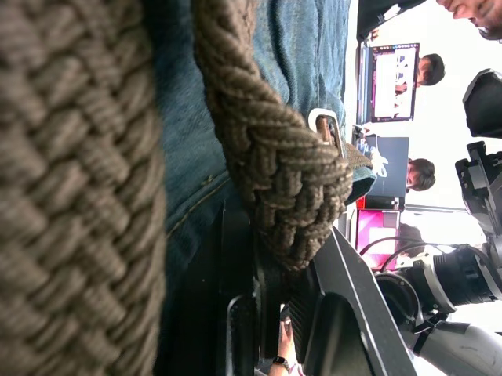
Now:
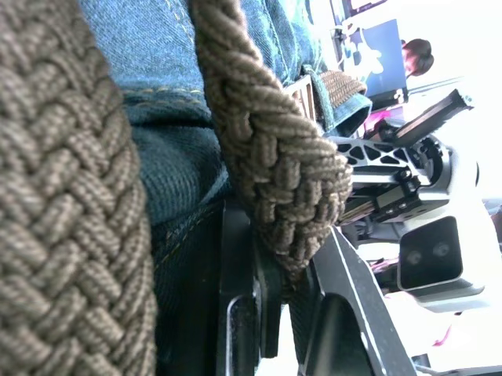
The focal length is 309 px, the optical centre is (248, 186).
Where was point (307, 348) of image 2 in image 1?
on the gripper
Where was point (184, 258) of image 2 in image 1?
on the gripper
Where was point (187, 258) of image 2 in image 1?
on the gripper
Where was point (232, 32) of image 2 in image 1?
moved
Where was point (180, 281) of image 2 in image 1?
on the gripper
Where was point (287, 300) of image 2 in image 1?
on the gripper
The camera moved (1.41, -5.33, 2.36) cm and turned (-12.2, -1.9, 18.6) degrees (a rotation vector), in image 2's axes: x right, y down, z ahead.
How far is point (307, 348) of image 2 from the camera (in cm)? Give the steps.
Same point in image 1: it moves with the camera, so can't triangulate
Depth ~ 6.3 cm
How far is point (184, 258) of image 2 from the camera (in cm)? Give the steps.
Same point in image 1: it moves with the camera, so can't triangulate
Depth ~ 6.9 cm
